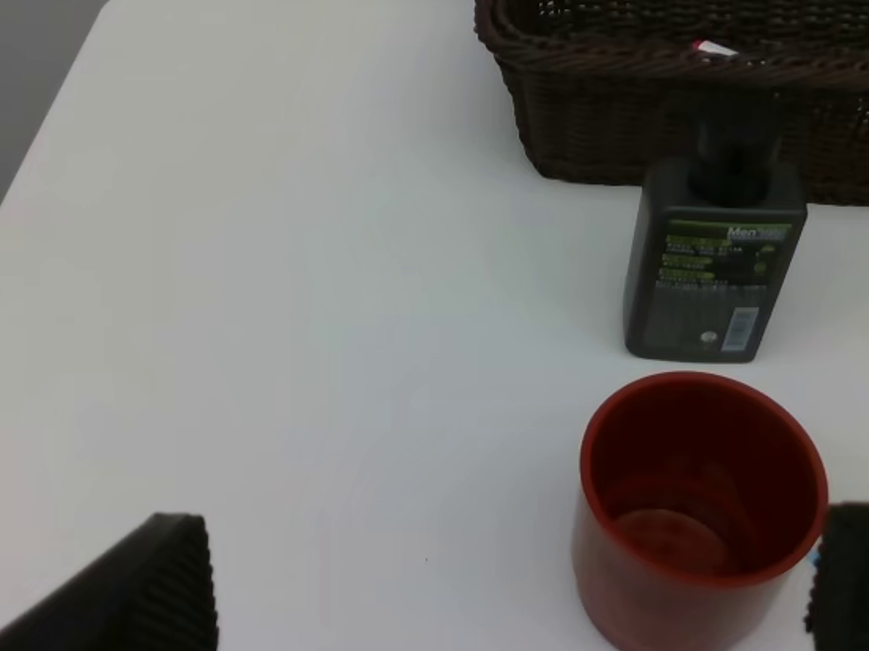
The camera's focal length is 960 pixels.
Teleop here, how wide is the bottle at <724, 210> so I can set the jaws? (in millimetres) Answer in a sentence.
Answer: The bottle at <724, 210> measures 63mm across.
